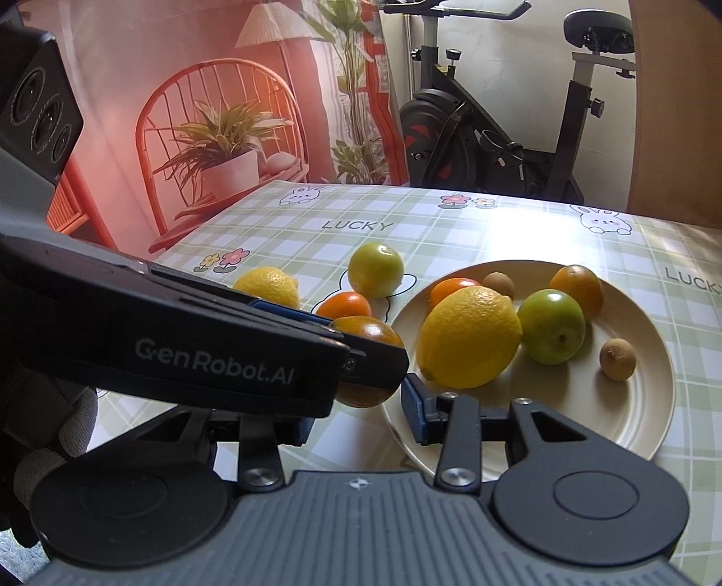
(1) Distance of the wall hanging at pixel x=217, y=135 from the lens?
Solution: Approx. 0.642 meters.
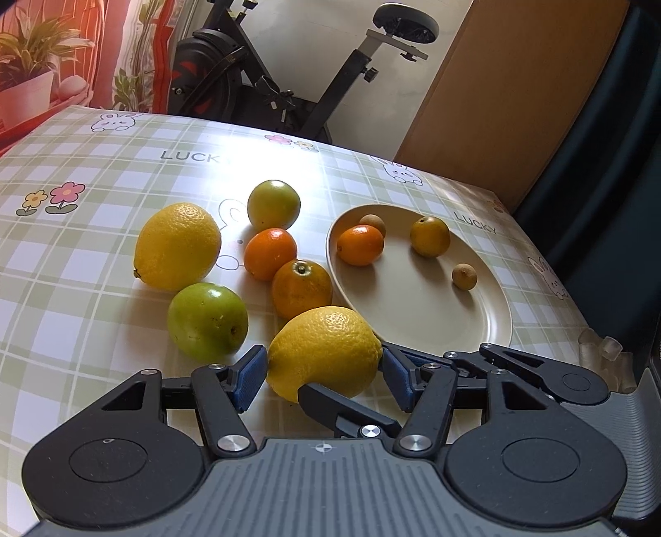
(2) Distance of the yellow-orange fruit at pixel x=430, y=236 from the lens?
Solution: Approx. 0.297 meters.
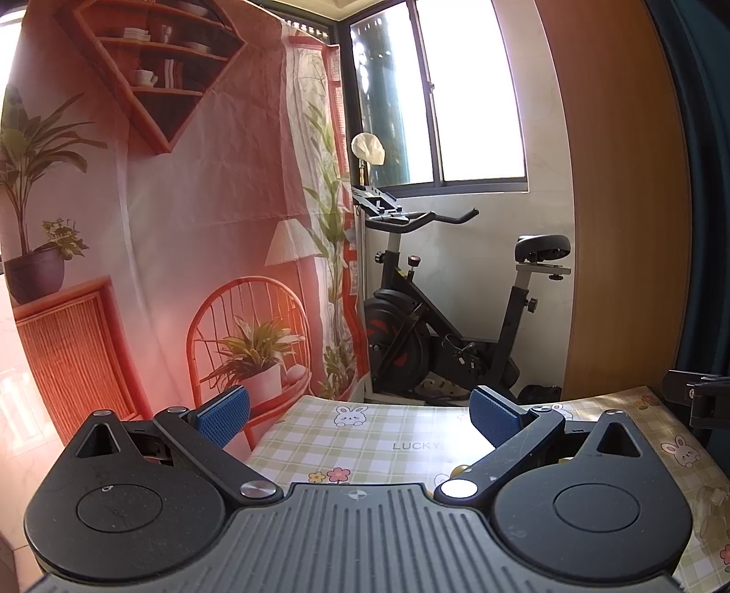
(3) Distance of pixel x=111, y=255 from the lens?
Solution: Approx. 0.516 meters.
